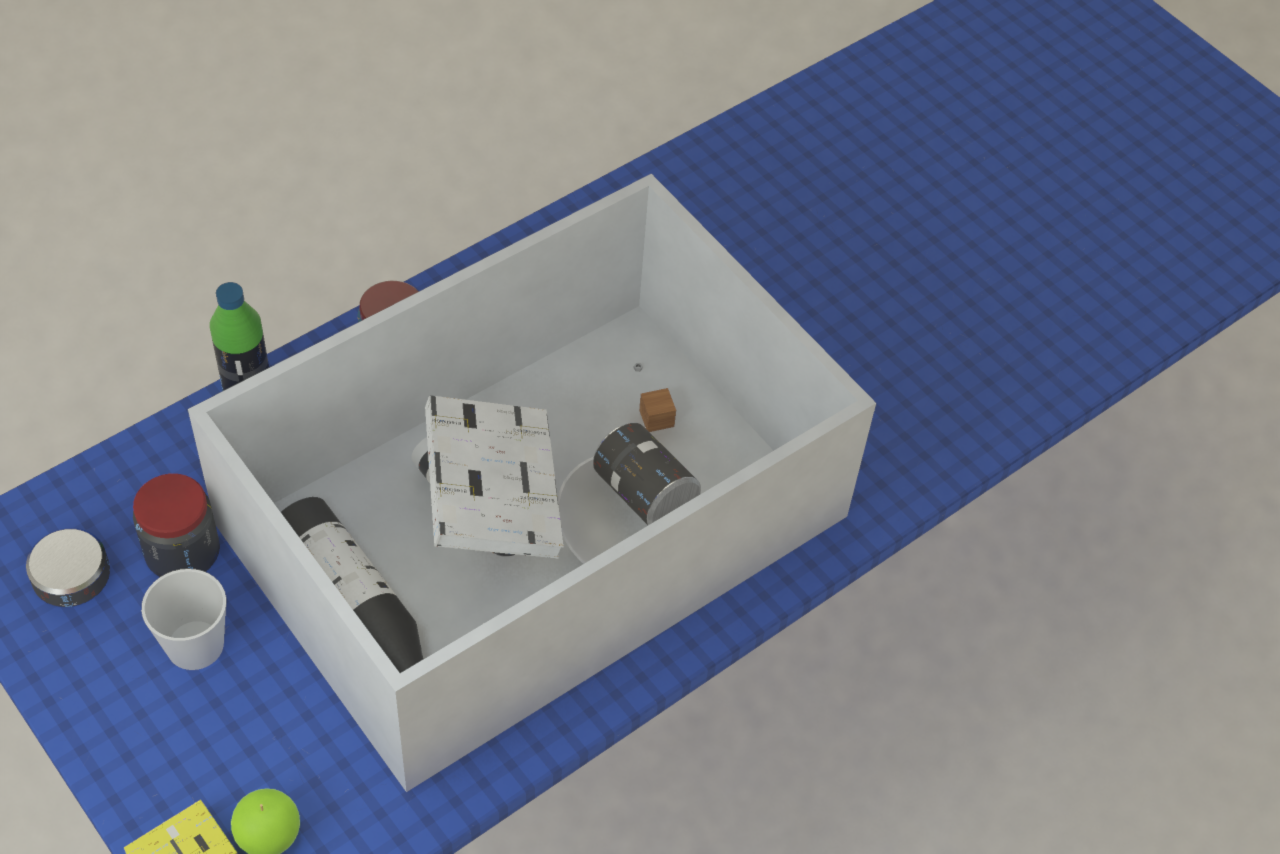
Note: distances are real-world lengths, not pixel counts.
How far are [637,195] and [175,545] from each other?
65.0cm

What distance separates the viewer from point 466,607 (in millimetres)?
2098

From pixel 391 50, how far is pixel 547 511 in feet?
5.702

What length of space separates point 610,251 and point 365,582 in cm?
49.9

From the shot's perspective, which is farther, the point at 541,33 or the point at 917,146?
the point at 541,33

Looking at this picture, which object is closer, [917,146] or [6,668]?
[6,668]

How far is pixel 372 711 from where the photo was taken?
6.296ft

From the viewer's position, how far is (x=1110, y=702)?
108.90 inches

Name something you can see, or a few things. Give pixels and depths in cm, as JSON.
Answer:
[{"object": "cup", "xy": [187, 617], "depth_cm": 206.1}, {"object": "cube", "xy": [657, 410], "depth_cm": 222.8}]

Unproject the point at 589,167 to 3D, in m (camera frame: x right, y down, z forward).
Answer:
(-0.089, -0.456, 3.336)

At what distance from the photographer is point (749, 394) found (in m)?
2.227

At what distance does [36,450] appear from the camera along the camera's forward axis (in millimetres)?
2926

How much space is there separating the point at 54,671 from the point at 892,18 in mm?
2184

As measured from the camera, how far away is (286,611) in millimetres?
2043

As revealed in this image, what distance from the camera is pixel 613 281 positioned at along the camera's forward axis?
228.5 cm

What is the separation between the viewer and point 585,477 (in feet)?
7.050

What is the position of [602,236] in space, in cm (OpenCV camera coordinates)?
(-4.3, -22.1, 220.1)

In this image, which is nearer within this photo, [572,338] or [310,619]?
[310,619]
